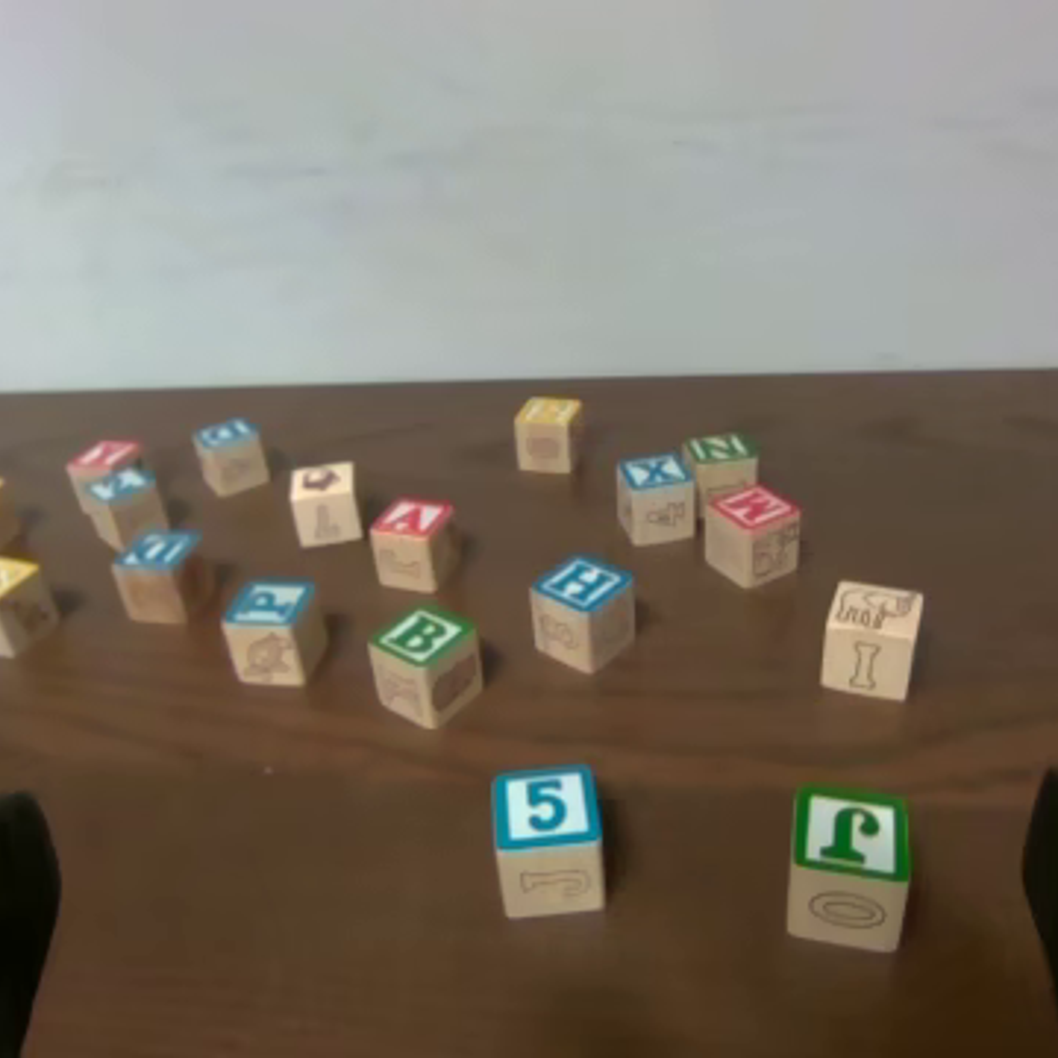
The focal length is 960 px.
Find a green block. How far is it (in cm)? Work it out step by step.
Pixel: (847, 821)
Edges: (794, 827), (905, 838)
Span in pixels = sqrt((905 - 794)^2 + (838 - 827)^2) = 112 px
True span: about 3.0 cm
Depth = focal length * true span / span in pixels = 960 * 3.0 / 112 = 25.7 cm
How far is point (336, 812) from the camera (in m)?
0.324
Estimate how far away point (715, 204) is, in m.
0.558
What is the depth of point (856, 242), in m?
0.559
